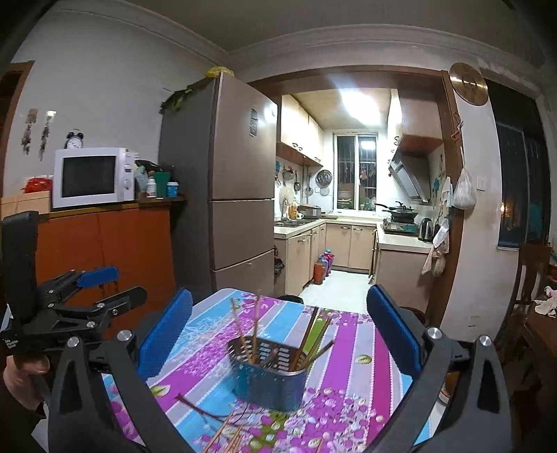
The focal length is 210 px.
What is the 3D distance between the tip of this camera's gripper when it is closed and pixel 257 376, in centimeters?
27.1

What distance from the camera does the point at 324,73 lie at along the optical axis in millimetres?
1255

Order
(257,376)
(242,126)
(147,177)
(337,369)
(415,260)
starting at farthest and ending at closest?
(415,260) > (242,126) > (147,177) > (337,369) > (257,376)

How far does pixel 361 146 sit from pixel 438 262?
271.3 cm

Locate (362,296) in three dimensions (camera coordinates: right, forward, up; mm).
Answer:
(997, 2341, -784)

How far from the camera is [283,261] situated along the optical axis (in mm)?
1946

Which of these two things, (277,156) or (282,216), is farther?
(282,216)

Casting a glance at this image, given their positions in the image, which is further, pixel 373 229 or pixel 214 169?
pixel 373 229

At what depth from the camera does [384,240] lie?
1612mm

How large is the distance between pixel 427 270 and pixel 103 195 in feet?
6.377

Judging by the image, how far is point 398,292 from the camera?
152.1 centimetres

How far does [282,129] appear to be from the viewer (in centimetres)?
197.6

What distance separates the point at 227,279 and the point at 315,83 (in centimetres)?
158.5

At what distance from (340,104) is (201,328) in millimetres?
2755

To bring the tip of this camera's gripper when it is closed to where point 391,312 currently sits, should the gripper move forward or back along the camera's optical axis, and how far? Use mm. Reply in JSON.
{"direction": "back", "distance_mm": 44}

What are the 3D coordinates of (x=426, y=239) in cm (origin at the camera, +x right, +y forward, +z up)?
(131.8, 159.5, -7.6)

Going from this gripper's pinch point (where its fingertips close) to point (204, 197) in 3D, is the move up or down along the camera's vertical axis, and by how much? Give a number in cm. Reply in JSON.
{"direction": "up", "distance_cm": 19.9}

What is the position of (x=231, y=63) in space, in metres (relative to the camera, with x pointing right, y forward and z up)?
(-0.463, 1.560, 1.613)

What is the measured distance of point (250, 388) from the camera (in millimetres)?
315

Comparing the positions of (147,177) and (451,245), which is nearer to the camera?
(147,177)

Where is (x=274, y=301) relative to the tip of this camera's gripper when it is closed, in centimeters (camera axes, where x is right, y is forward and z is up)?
(-2.1, 65.6, -23.5)

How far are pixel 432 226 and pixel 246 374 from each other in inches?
76.04

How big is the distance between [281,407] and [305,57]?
1984 mm

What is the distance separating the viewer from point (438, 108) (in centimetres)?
113.3

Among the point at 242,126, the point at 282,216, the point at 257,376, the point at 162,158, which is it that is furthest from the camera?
the point at 282,216

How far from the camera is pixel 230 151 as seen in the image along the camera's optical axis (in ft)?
3.363

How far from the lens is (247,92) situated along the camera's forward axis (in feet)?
3.426
